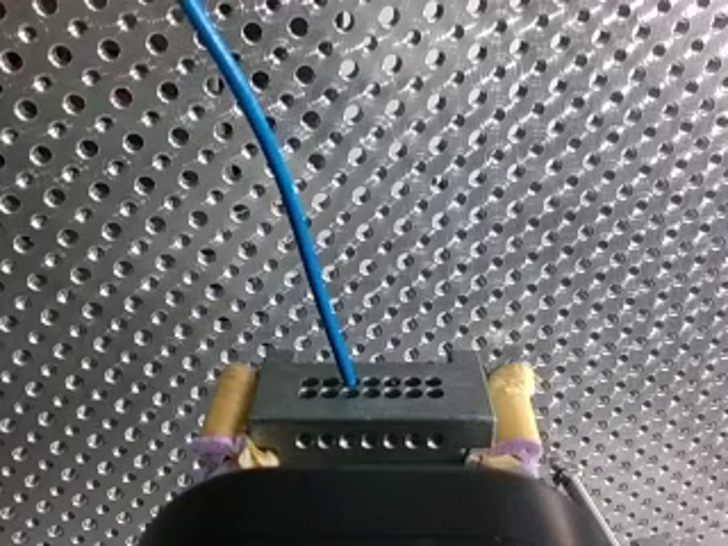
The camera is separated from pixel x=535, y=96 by 33.3 cm.
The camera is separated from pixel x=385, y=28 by 30.7 cm.
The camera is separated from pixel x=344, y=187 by 33.6 cm.
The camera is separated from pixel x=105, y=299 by 34.0 cm.
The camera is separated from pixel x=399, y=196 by 34.4 cm.
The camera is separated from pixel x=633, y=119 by 34.9 cm.
